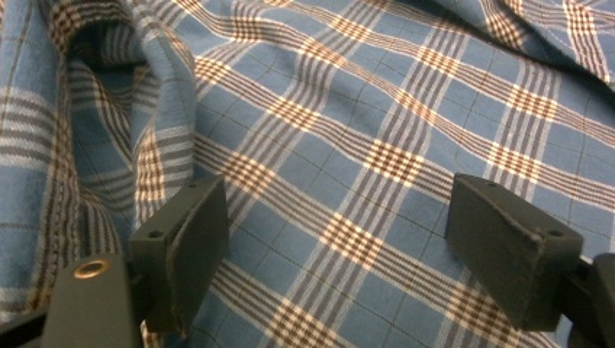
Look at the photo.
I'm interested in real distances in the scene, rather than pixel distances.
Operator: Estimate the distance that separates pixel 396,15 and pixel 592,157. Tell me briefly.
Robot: Between pixel 396,15 and pixel 592,157, the distance is 12.1 cm.
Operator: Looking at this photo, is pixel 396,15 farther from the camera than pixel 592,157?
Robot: yes
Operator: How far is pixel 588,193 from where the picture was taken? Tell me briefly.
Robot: From the lens, pixel 588,193 is about 12.8 cm away.
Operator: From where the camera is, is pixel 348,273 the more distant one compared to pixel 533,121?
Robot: no
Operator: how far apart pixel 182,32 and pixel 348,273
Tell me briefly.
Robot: The distance of pixel 182,32 from pixel 348,273 is about 15.1 cm.
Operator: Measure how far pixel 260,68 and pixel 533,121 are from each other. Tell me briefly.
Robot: From pixel 260,68 to pixel 533,121 it is 13.4 cm.
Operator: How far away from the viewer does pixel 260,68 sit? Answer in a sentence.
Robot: The estimated depth of pixel 260,68 from the camera is 15.7 cm.
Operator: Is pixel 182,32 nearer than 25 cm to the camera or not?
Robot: yes
